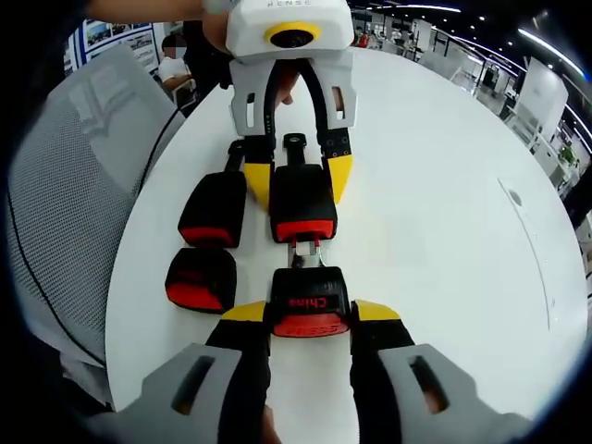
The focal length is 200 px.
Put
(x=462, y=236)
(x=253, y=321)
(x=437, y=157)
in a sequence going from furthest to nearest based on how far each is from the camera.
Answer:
1. (x=437, y=157)
2. (x=462, y=236)
3. (x=253, y=321)

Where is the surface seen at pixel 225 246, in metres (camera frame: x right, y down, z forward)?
(-0.063, 0.019, 0.153)

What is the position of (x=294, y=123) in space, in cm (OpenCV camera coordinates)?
(-1.2, -15.4, 27.8)

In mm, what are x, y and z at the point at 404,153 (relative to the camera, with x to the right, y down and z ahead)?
(146, -100, 242)

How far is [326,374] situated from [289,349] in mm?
32

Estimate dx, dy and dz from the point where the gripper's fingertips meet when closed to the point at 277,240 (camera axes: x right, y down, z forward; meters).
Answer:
(-0.023, -0.048, 0.030)

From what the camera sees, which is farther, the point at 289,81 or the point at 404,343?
the point at 289,81

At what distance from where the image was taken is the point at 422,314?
0.420ft

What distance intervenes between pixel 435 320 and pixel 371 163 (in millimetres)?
189

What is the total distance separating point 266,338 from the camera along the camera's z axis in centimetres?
8.2

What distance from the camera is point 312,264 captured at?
146 millimetres

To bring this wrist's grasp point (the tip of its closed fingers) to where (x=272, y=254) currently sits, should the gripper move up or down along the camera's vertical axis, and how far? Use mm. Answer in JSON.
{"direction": "up", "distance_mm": 36}

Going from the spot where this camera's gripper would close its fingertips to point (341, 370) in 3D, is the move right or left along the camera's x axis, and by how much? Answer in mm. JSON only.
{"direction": "right", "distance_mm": 24}

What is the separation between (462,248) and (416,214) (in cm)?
6.8

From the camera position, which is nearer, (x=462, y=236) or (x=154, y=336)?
(x=154, y=336)

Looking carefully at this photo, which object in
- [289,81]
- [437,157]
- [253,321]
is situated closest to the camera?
[253,321]

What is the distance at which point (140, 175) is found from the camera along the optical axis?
0.737ft

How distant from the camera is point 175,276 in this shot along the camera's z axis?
11.7 cm

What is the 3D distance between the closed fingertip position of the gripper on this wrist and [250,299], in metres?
0.05

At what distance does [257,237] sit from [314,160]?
0.377 feet

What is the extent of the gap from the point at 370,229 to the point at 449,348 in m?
0.14

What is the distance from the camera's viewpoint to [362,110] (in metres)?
0.31

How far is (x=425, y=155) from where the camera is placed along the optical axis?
242mm

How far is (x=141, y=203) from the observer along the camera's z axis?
19.7 cm

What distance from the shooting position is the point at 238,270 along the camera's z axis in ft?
0.50

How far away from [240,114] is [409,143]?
25.2cm
